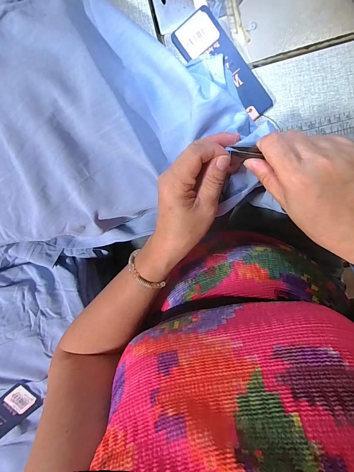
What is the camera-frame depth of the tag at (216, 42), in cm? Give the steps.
Edge pixels: (186, 19), (257, 119)
Real span parallel to the image plane: about 12.7 cm
Span in pixels = sqrt((257 - 186)^2 + (119 - 19)^2) = 123 px
Focal length: about 260 px
Depth = focal length * real span / span in pixels = 260 * 12.7 / 123 = 26.8 cm
